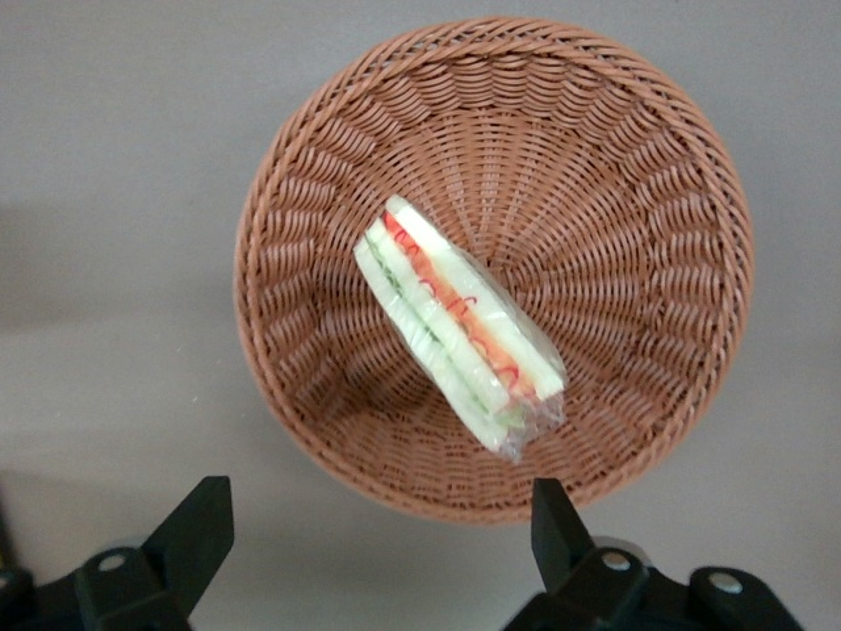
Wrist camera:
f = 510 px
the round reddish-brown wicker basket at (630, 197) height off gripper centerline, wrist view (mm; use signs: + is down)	-103
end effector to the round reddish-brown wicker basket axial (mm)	167
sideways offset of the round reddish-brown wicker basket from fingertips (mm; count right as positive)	140
